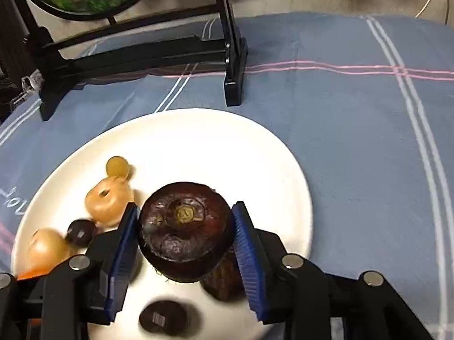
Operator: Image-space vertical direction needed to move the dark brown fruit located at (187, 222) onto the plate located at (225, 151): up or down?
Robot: up
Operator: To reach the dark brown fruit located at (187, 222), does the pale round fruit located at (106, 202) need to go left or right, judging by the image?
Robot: right
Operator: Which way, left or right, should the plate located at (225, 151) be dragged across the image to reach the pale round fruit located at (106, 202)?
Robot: left
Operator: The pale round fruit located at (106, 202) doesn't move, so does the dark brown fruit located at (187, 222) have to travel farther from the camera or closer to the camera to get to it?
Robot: farther
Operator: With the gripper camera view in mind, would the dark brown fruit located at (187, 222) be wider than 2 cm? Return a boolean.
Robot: true
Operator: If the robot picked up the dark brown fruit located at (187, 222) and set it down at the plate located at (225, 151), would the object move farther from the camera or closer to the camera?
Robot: farther
